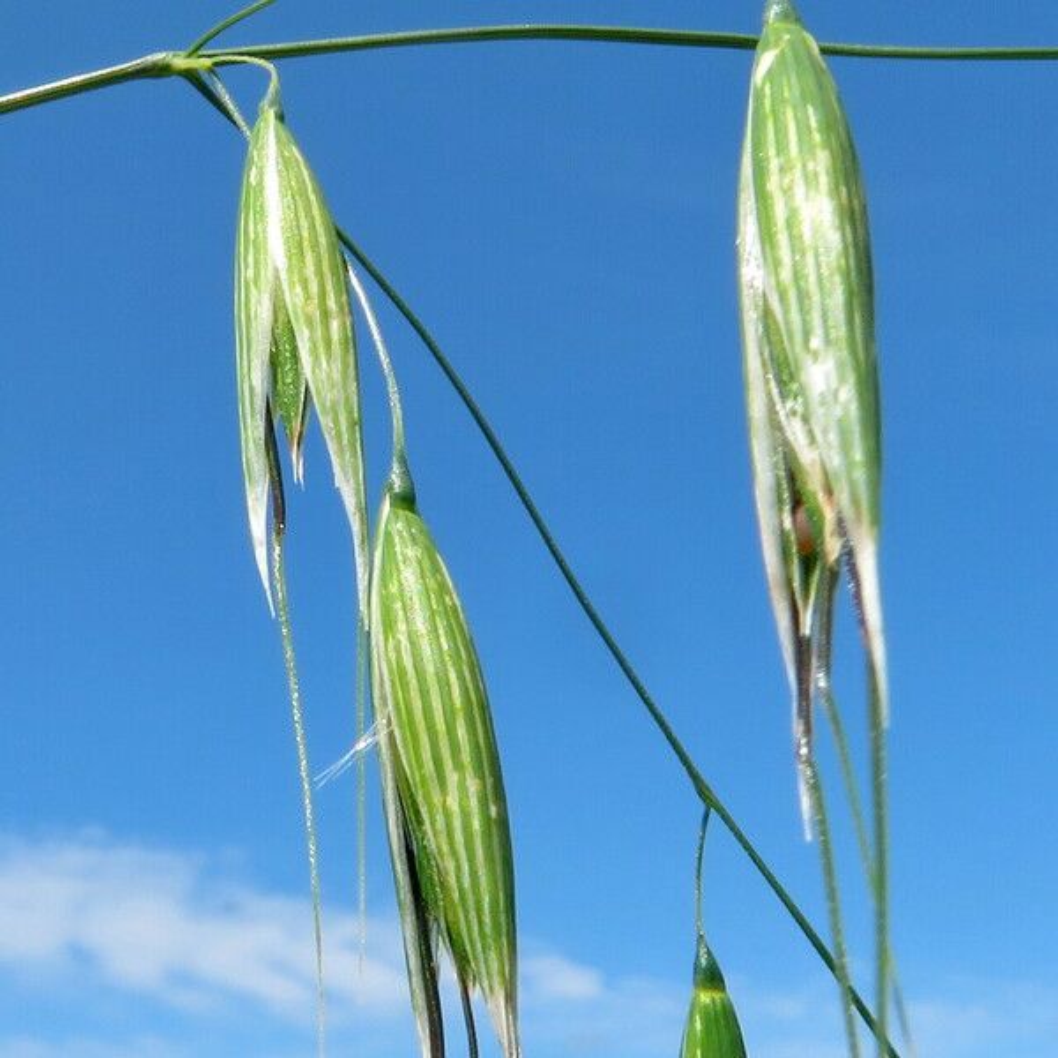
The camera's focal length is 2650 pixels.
The distance from the green plant stalk located at (582, 596) to the green striped husk located at (295, 332) is 1.8 cm.
Comparing how far the spot at pixel (833, 457) and the green striped husk located at (295, 332) are from the camera, the farther is the green striped husk located at (295, 332).
From the lens, the green plant stalk located at (582, 596) is about 11.7 cm away.
